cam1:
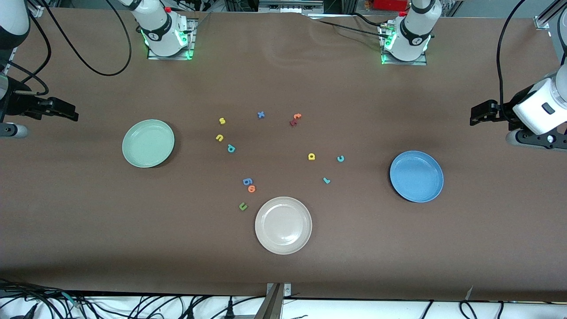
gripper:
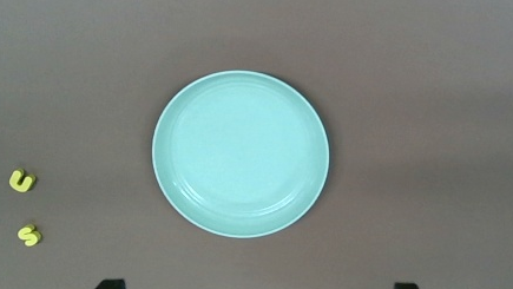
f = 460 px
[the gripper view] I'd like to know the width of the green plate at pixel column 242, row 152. 7.8 in
